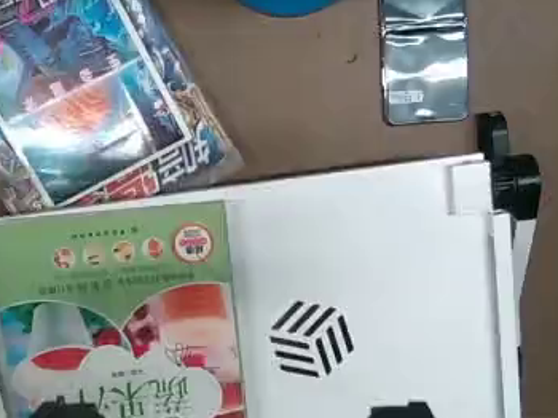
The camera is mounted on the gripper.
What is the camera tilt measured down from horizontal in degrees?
79

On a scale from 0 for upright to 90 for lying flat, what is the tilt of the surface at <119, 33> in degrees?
79

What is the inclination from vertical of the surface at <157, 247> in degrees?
88

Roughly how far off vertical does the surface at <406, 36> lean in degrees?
89

